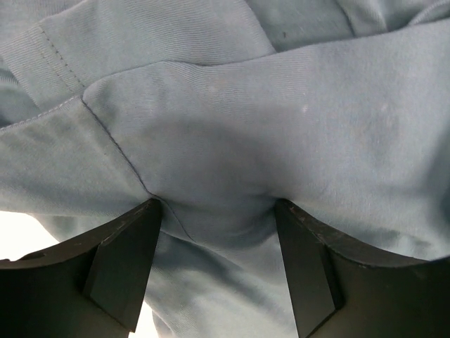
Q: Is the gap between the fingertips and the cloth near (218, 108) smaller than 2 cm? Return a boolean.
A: False
